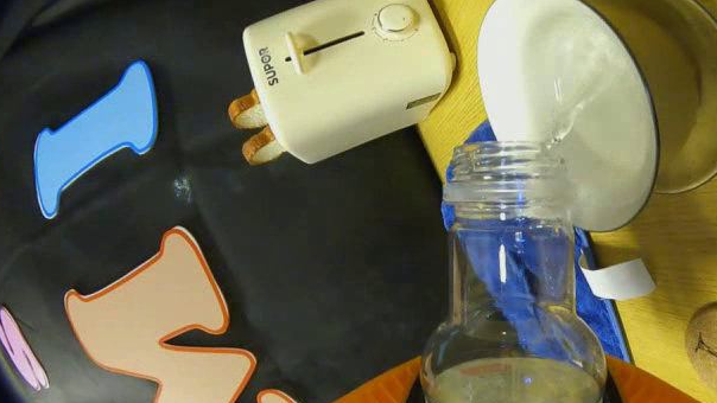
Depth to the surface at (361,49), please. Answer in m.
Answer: Roughly 0.285 metres from the viewpoint.
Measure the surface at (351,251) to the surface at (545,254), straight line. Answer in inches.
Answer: Best guess: 16.0 inches.
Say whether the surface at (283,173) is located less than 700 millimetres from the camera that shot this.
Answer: Yep.
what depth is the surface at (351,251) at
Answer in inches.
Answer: 19.1 inches.
